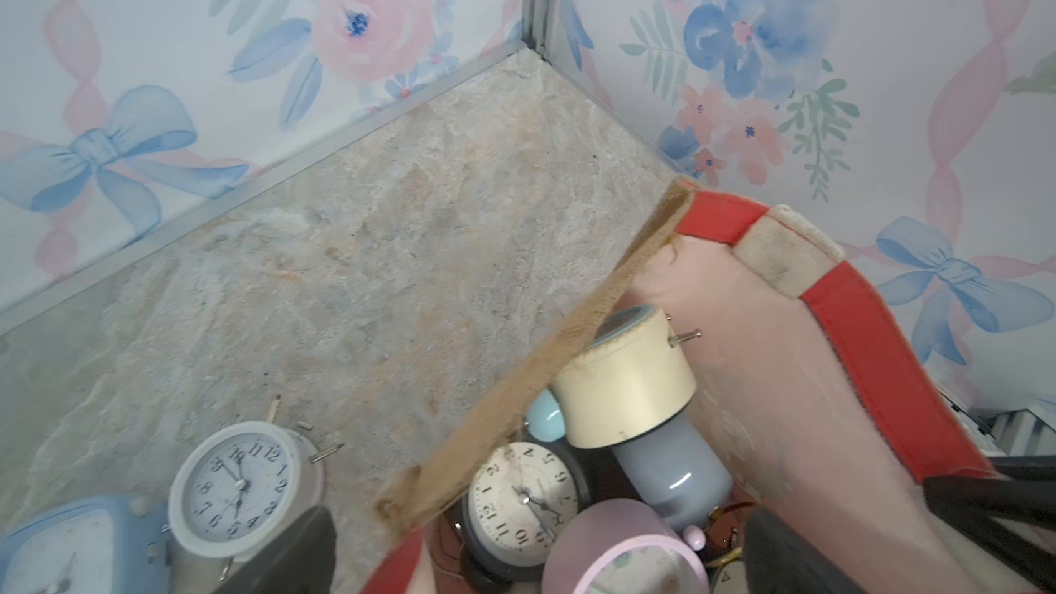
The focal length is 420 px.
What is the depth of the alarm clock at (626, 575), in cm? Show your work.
True size ≈ 8.6 cm
Edge pixels: (543, 575), (705, 575)
Apparent size = 705 - 543 = 162 px
Depth = focal length * true size / apparent size = 420 * 8.6 / 162 = 22.3 cm
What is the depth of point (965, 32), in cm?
31.7
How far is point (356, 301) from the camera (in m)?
0.40
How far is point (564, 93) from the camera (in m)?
0.56
